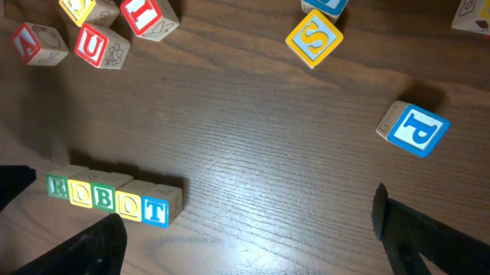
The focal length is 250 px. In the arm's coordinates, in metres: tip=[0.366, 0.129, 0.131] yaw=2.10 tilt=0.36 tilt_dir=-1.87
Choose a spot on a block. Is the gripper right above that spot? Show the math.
Block: pixel (412, 127)
Going straight down, the gripper lands at: (280, 150)
Error right in the picture: about 0.094 m
Error up in the picture: about 0.030 m
Picture right, in the arm's axes = (cos(yaw), sin(yaw)) = (cos(2.10), sin(2.10)) = (-0.505, 0.863)
Picture up, in the arm's axes = (-sin(yaw), cos(yaw)) = (-0.863, -0.505)
Move = error right * picture right + error up * picture up = 0.094 * (-0.505, 0.863) + 0.030 * (-0.863, -0.505) = (-0.073, 0.066) m
New position = tip + move = (0.366, 0.129) + (-0.073, 0.066) = (0.293, 0.195) m
Length of the move = sqrt((-0.073)^2 + 0.066^2) = 0.098 m
Lined up (within 0.02 m)? 0.098 >= 0.02, so no
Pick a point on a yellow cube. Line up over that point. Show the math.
Yellow cube: pixel (315, 37)
Going straight down, the gripper lands at: (280, 150)
Error right in the picture: about 0.026 m
Error up in the picture: about 0.090 m
Picture right, in the arm's axes = (cos(yaw), sin(yaw)) = (cos(2.10), sin(2.10)) = (-0.505, 0.863)
Picture up, in the arm's axes = (-sin(yaw), cos(yaw)) = (-0.863, -0.505)
Move = error right * picture right + error up * picture up = 0.026 * (-0.505, 0.863) + 0.090 * (-0.863, -0.505) = (-0.091, -0.023) m
New position = tip + move = (0.366, 0.129) + (-0.091, -0.023) = (0.275, 0.106) m
Length of the move = sqrt((-0.091)^2 + (-0.023)^2) = 0.094 m
Lined up before the move (within 0.02 m)? 0.094 >= 0.02, so no
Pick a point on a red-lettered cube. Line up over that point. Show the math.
Red-lettered cube: pixel (102, 46)
Going straight down, the gripper lands at: (280, 150)
Error right in the picture: about -0.152 m
Error up in the picture: about 0.090 m
Picture right, in the arm's axes = (cos(yaw), sin(yaw)) = (cos(2.10), sin(2.10)) = (-0.505, 0.863)
Picture up, in the arm's axes = (-sin(yaw), cos(yaw)) = (-0.863, -0.505)
Move = error right * picture right + error up * picture up = -0.152 * (-0.505, 0.863) + 0.090 * (-0.863, -0.505) = (-0.001, -0.177) m
New position = tip + move = (0.366, 0.129) + (-0.001, -0.177) = (0.365, -0.048) m
Length of the move = sqrt((-0.001)^2 + (-0.177)^2) = 0.177 m
Lined up before the move (within 0.02 m)? 0.177 >= 0.02, so no
